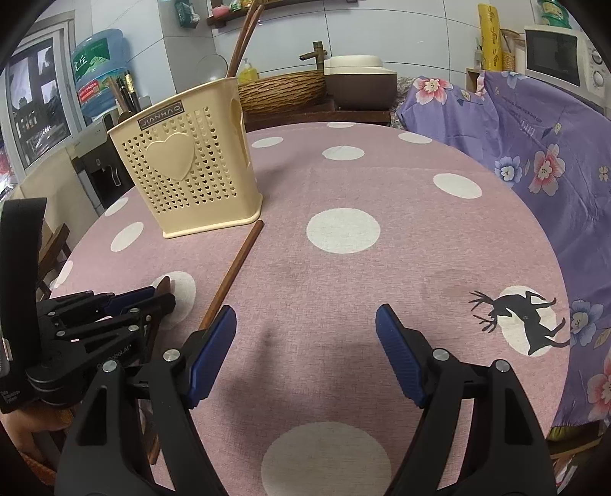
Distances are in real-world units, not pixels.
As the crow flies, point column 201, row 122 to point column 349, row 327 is 8 inches.
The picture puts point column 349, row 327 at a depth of 6 inches.
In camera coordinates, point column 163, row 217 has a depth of 9 inches.
